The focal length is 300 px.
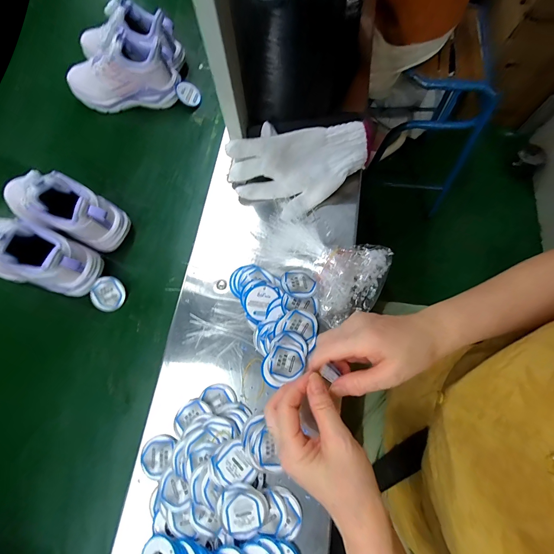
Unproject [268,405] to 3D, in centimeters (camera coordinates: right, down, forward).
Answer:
(-0.9, 12.4, 28.7)

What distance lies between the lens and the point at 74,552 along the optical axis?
35.5cm

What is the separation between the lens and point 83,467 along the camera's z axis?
387mm

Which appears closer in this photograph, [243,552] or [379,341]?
[379,341]

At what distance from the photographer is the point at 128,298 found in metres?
0.443

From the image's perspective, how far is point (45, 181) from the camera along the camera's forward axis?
37.7 centimetres

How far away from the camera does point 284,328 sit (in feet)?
1.231

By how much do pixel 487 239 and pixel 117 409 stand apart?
159.2cm

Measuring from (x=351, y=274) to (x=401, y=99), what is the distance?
3.766ft

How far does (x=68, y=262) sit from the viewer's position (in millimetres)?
376

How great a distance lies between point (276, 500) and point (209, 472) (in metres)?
0.081

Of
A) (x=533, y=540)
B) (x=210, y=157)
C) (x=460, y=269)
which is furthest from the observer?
(x=460, y=269)

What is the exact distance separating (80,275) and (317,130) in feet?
1.269

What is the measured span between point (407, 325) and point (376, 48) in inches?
29.83

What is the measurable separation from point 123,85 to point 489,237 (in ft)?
5.053

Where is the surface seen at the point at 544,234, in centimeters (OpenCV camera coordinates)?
(127.5, -20.2, 143.4)

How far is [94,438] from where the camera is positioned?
0.398 meters

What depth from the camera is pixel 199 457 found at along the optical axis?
34.2 cm

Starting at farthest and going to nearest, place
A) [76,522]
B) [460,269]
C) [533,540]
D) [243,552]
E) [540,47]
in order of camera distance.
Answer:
1. [460,269]
2. [540,47]
3. [76,522]
4. [243,552]
5. [533,540]

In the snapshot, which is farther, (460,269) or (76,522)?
(460,269)

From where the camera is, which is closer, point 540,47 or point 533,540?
point 533,540

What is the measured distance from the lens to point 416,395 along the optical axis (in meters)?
0.389

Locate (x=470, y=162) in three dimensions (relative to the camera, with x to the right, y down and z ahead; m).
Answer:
(0.888, -0.526, 1.371)
